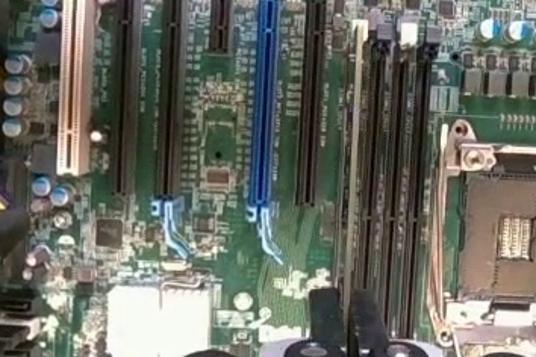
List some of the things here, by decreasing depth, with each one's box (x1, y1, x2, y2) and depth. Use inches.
1. black memory slot: [374, 45, 410, 337], 10.3 in
2. cylindrical capacitor: [503, 20, 527, 44], 10.0 in
3. cylindrical capacitor: [475, 18, 500, 42], 10.0 in
4. cylindrical capacitor: [48, 185, 76, 207], 10.0 in
5. cylindrical capacitor: [30, 175, 53, 197], 10.0 in
6. cylindrical capacitor: [3, 97, 27, 118], 9.9 in
7. cylindrical capacitor: [2, 118, 27, 139], 9.9 in
8. cylindrical capacitor: [3, 76, 30, 97], 9.9 in
9. cylindrical capacitor: [5, 53, 32, 76], 9.9 in
10. cylindrical capacitor: [38, 8, 61, 30], 9.9 in

